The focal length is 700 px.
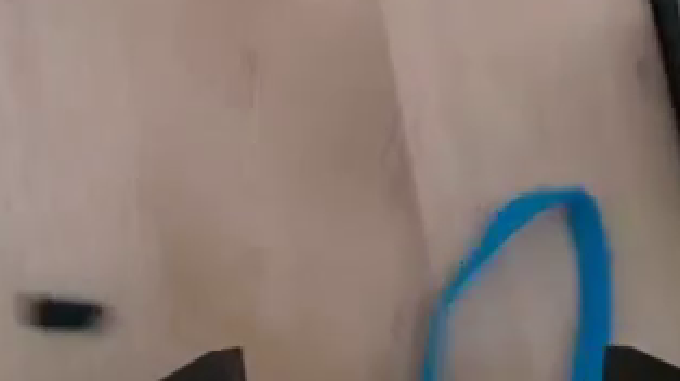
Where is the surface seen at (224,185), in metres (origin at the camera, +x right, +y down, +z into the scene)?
(-0.020, -0.001, 0.123)

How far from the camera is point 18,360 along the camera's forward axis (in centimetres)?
11.2

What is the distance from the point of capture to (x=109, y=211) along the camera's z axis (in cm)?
11.9

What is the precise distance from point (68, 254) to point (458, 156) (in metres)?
0.070

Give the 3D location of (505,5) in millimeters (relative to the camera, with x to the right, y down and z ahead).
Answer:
(32, -36, 139)

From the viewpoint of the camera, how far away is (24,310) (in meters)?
0.114

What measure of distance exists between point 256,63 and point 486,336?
0.064m

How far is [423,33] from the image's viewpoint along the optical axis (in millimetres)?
135

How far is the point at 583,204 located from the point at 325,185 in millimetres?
50

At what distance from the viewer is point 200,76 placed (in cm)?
12.6

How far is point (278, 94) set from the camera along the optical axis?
0.128 m

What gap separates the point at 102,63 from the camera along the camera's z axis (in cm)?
12.4

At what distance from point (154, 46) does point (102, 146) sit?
20 millimetres

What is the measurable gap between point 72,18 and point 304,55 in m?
0.040

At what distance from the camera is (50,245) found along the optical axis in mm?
116

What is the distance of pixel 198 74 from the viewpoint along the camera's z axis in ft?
0.414

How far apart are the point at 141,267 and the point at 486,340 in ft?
0.203

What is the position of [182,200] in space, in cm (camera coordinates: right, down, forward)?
(-2.7, 0.2, 12.1)
